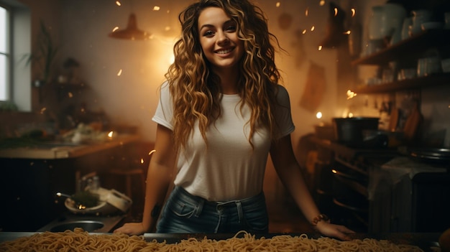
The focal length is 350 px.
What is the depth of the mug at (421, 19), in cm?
158.8
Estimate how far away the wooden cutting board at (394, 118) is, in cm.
202.5
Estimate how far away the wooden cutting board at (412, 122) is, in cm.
187.8
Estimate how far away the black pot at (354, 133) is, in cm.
166.1
